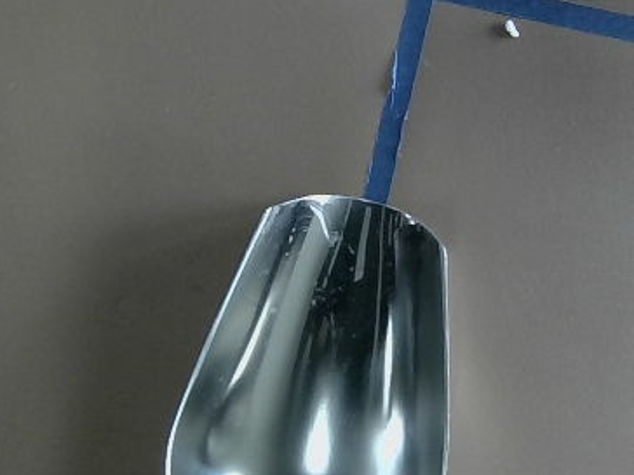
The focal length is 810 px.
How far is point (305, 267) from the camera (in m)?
0.306
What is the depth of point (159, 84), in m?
0.324
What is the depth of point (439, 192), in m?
0.324
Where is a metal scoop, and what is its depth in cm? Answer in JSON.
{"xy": [312, 430], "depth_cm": 29.9}
